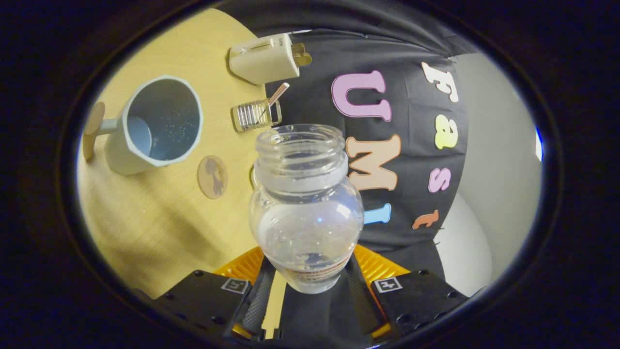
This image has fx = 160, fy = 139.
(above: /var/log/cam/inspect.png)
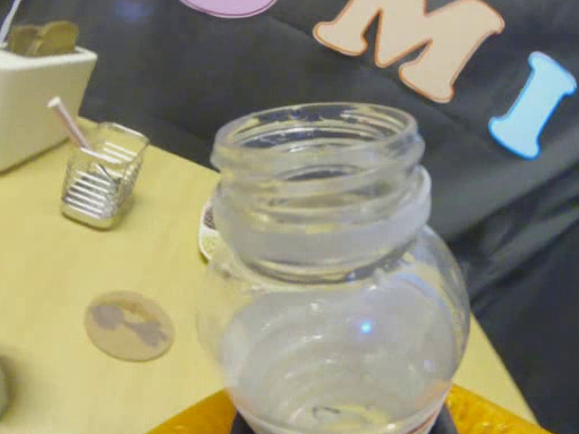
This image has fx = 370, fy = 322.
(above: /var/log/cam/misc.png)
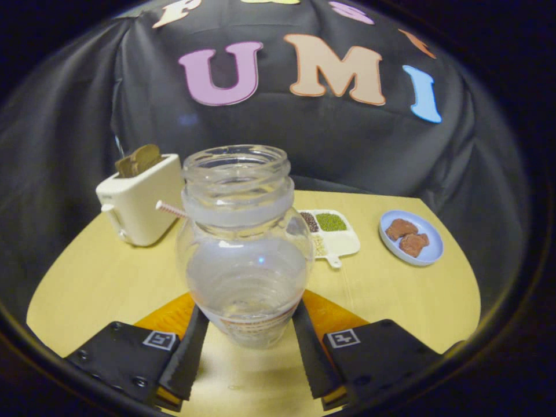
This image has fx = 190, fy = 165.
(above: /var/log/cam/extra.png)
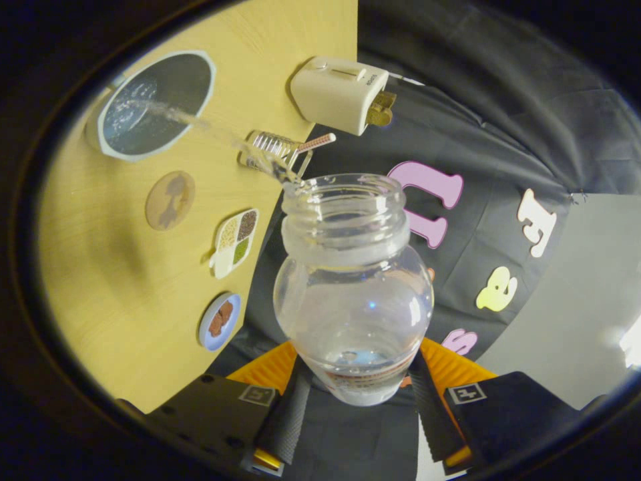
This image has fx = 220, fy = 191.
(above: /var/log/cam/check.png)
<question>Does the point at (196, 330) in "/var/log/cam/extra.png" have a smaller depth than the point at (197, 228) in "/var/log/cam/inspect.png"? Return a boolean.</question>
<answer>True</answer>
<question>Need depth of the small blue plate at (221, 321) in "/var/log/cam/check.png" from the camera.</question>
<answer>51 centimetres</answer>
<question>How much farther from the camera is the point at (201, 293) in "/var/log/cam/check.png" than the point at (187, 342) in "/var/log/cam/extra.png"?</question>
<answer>35 centimetres</answer>
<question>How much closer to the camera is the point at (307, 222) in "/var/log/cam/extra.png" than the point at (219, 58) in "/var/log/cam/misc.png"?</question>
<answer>30 centimetres</answer>
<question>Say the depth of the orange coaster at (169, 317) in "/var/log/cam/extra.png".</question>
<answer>8 centimetres</answer>
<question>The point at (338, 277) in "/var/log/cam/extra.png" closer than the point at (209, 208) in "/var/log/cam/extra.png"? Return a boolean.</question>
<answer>False</answer>
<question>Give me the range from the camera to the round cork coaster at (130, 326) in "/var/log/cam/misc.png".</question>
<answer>30 centimetres</answer>
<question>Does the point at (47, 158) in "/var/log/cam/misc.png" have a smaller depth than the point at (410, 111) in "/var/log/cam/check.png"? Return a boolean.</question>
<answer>True</answer>
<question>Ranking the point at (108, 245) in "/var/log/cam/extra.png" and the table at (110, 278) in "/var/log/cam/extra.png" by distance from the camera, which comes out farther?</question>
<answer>The point at (108, 245) in "/var/log/cam/extra.png"</answer>
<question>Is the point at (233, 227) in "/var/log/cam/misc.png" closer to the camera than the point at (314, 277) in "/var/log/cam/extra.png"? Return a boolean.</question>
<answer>True</answer>
